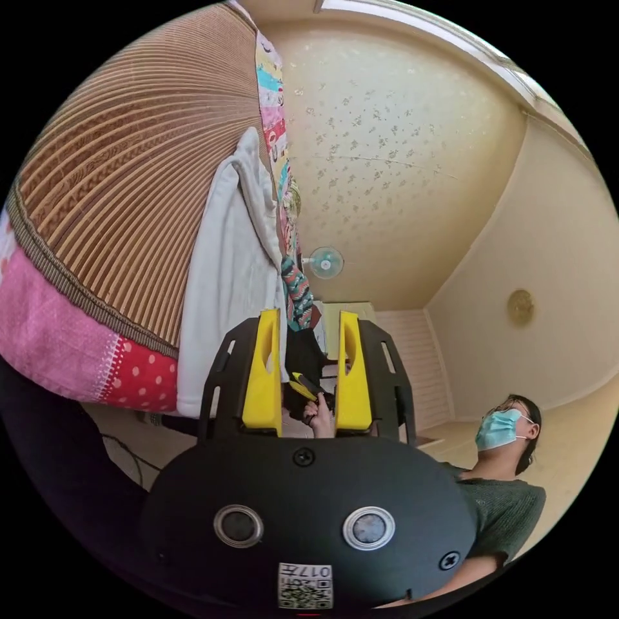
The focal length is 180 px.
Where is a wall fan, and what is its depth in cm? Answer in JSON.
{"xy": [324, 262], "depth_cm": 209.8}
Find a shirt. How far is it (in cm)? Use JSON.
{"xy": [225, 271], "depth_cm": 32.0}
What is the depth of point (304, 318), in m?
1.27
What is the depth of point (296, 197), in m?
1.44
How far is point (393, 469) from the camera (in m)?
0.04
